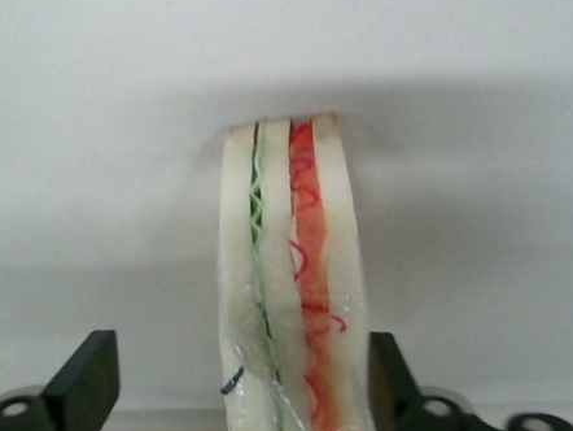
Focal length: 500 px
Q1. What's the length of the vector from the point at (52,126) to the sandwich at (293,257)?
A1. Approximately 12 centimeters

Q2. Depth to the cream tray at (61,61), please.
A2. Approximately 20 centimeters

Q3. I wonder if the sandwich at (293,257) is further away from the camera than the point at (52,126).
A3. No

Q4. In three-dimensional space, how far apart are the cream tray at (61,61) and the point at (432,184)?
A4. Approximately 17 centimeters

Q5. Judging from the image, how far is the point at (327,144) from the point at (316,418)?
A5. Approximately 10 centimeters

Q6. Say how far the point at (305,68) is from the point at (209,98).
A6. Approximately 4 centimeters

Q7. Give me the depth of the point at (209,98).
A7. Approximately 21 centimeters

